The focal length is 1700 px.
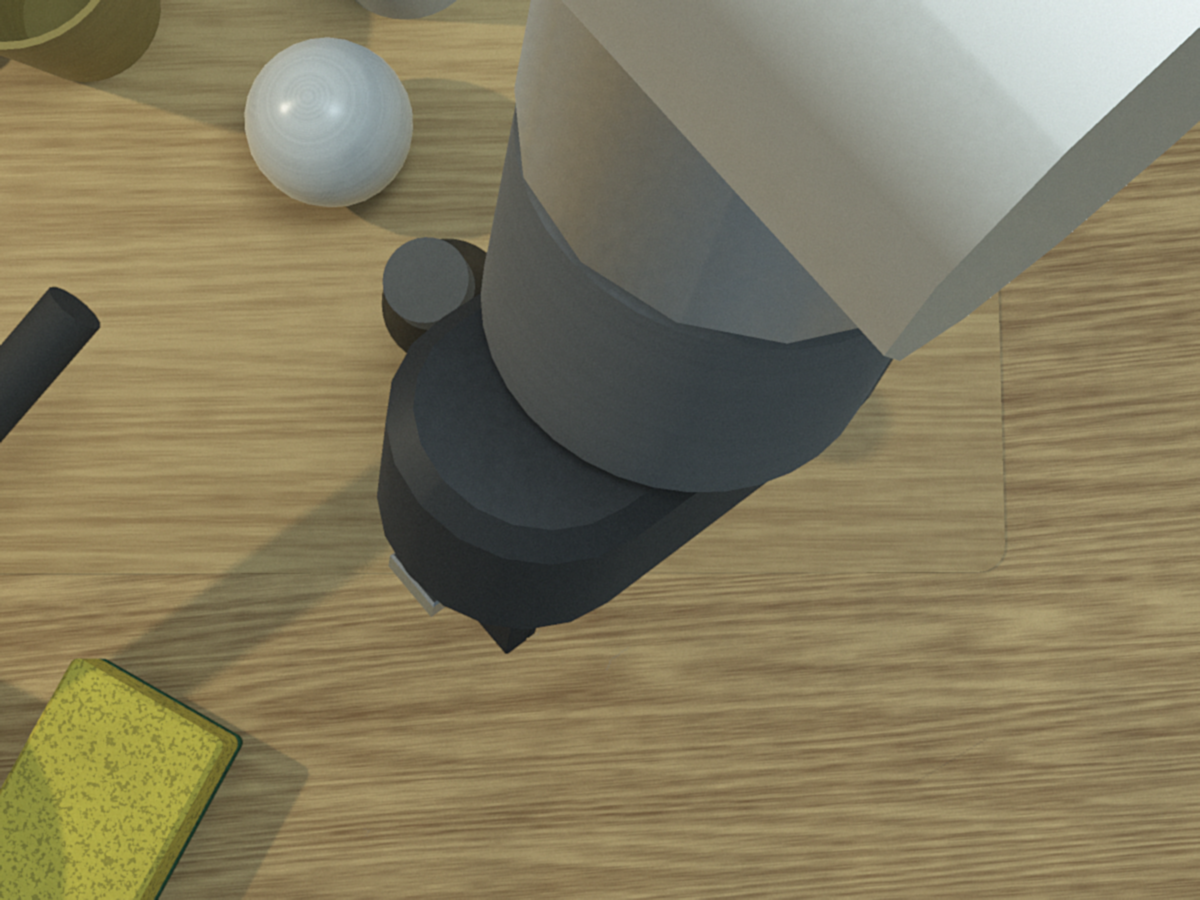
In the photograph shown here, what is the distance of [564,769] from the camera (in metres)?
0.678

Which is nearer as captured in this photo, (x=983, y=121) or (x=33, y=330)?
(x=983, y=121)

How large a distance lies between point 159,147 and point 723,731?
0.341 m

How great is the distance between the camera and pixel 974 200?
160 mm

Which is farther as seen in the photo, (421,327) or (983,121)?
(421,327)

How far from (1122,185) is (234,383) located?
0.529 m

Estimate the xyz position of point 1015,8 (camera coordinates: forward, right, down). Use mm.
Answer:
(151, 37, -39)

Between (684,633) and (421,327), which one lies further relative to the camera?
(684,633)

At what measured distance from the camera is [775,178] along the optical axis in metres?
0.181

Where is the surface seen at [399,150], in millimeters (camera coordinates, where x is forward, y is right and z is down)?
(674, -79, -119)

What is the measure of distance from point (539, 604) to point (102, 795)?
0.423 m

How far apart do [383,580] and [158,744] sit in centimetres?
10.8

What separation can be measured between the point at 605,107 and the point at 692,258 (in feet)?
0.079

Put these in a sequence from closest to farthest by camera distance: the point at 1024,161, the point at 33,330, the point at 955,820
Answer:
the point at 1024,161
the point at 33,330
the point at 955,820

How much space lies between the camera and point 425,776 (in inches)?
26.89

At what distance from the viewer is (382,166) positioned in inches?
26.36

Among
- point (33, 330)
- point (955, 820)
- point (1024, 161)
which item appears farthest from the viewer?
point (955, 820)

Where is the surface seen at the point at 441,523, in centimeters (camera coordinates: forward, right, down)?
(28.3, -2.6, 1.2)

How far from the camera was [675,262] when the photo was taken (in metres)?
0.230

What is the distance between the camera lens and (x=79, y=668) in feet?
2.204

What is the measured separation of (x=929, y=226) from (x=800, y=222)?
0.069 feet

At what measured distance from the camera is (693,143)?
0.192m

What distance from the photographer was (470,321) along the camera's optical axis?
297mm
